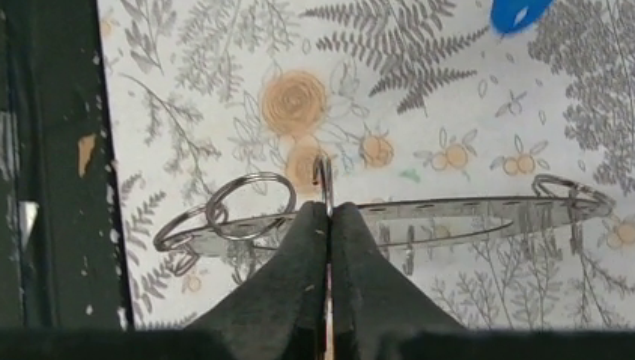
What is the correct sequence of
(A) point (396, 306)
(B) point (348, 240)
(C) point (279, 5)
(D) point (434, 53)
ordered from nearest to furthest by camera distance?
(A) point (396, 306) < (B) point (348, 240) < (D) point (434, 53) < (C) point (279, 5)

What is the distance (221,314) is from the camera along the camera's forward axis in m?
0.086

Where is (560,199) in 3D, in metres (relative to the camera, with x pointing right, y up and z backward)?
(0.127, -0.010, -0.337)

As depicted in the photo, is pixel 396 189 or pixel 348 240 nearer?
pixel 348 240

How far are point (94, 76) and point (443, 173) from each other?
0.225 m

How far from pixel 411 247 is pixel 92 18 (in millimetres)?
250

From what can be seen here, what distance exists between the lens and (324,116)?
37.4 cm

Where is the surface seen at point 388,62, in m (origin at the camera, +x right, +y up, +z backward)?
(0.042, 0.068, -0.372)

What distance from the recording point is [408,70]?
14.53 inches

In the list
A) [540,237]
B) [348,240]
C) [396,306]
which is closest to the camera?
[396,306]

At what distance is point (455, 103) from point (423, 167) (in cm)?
4.1

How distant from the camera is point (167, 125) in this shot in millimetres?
393

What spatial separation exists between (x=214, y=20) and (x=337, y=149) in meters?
0.116

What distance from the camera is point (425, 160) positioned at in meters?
0.357

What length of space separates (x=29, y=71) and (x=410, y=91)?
0.802 ft

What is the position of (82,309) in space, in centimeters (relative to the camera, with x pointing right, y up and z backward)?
(-13.4, -7.4, -38.1)

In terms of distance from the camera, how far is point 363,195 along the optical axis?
361mm

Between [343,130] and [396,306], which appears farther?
[343,130]

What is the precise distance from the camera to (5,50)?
42.2 centimetres

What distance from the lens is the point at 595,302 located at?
32.7cm

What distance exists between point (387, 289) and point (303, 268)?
0.015 m

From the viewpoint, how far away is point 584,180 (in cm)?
33.8
